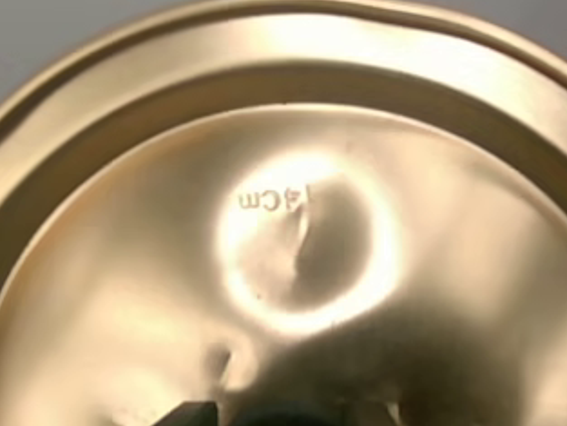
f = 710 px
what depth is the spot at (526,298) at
About 13.3 centimetres
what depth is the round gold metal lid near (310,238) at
About 13.6 centimetres
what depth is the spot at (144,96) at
About 13.7 centimetres
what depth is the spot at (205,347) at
About 13.8 centimetres
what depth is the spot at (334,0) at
About 13.0 centimetres
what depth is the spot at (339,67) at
About 13.2 centimetres
